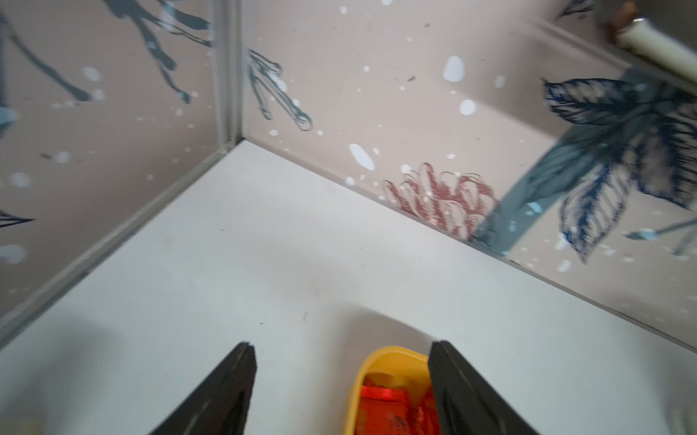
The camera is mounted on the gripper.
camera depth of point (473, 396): 2.6 inches
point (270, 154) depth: 19.0 inches
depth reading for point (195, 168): 18.4 inches
